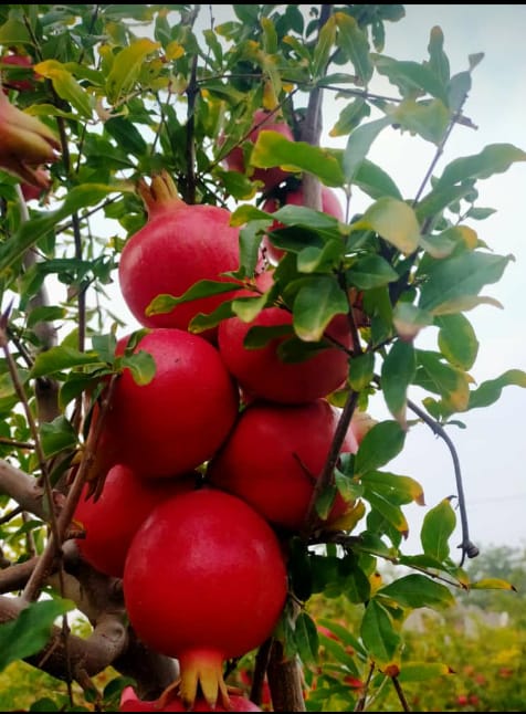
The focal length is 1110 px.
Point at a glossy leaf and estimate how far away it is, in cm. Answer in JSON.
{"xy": [295, 157], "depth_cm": 57.2}
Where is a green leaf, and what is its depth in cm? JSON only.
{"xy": [190, 295], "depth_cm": 61.4}
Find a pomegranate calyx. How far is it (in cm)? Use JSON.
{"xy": [159, 193], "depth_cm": 73.2}
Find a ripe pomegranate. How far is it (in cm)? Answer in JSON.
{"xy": [176, 255], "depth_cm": 67.9}
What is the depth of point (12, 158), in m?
0.60
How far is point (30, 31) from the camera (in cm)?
77.5
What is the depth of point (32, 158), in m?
0.60
